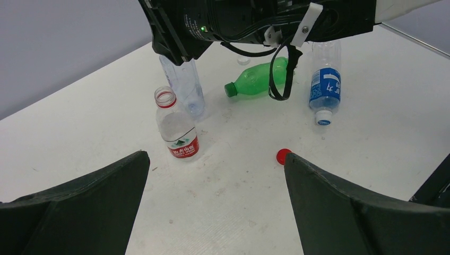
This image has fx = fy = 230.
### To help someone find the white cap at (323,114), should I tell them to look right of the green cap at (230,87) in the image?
yes

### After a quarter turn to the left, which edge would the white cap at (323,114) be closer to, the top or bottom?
top

